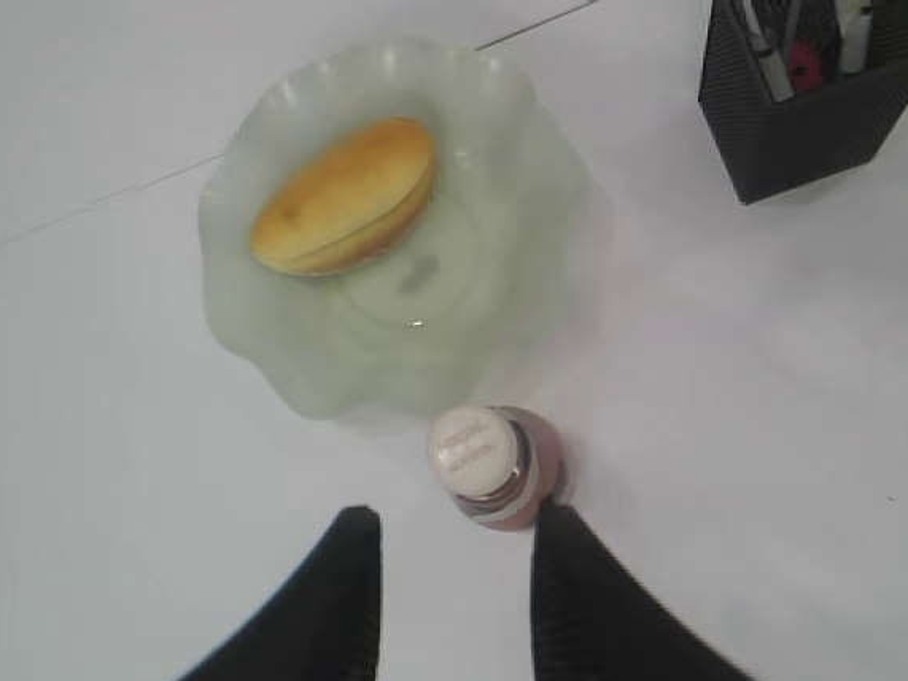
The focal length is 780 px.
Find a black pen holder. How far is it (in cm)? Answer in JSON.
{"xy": [802, 139], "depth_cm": 37.3}
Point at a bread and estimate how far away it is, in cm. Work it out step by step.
Position in the image: (361, 194)
Opposite edges: (271, 266), (431, 141)
Apparent size = sqrt((431 - 271)^2 + (266 - 141)^2) = 203 px
True size: about 11.3 cm
Distance from the camera = focal length * true size / apparent size = 780 * 11.3 / 203 = 43.4 cm
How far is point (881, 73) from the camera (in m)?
0.327
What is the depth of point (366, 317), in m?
0.473
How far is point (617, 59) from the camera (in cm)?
47.2
